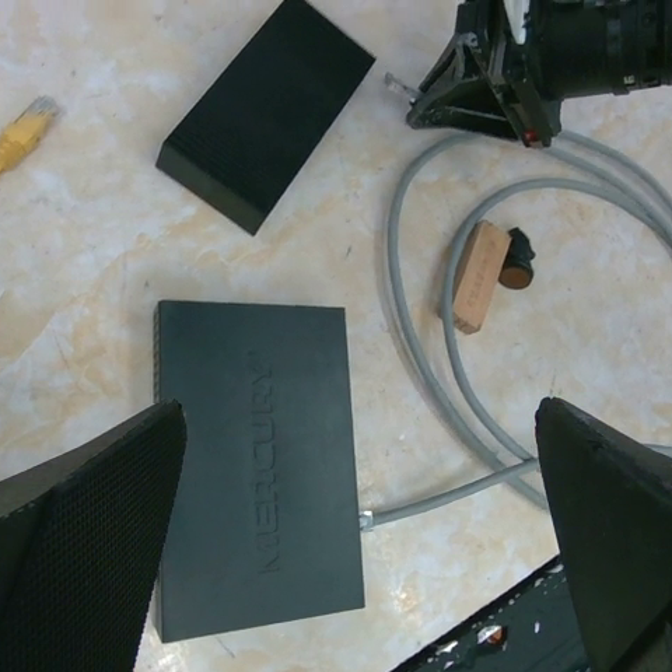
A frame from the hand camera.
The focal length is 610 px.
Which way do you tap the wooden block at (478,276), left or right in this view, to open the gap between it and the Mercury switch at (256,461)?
right
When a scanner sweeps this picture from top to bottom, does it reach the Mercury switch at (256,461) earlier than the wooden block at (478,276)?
no
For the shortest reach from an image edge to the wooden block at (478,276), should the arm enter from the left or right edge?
right
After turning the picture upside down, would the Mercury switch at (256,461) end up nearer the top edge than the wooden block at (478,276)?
yes
